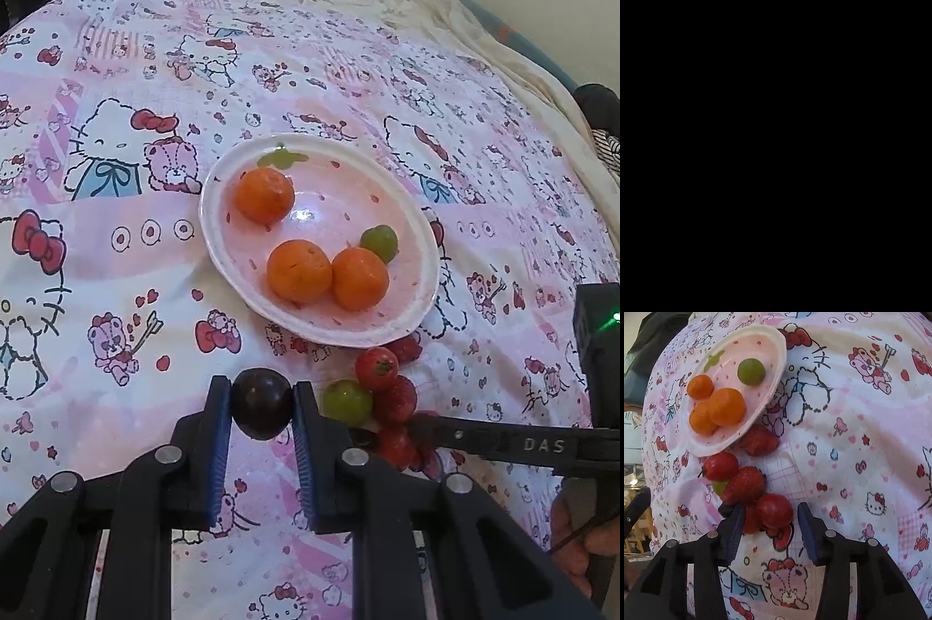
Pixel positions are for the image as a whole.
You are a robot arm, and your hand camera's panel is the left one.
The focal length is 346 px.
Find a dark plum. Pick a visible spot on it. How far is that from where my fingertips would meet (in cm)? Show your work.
Where the fingertips would meet: pixel (259, 393), depth: about 13.1 cm
Dark plum: pixel (260, 403), depth: about 10.7 cm
Forward = object depth - fingertip depth = 10.7 - 13.1 = -2.4 cm
Right of the fingertips: about 0.0 cm
Down from the fingertips: about -0.3 cm
Distance = sqrt(forward^2 + right^2 + down^2) = sqrt((-2.4)^2 + 0.0^2 + (-0.3)^2) = 2.4 cm
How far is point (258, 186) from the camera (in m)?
0.24
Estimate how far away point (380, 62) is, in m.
0.44
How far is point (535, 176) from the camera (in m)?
0.43
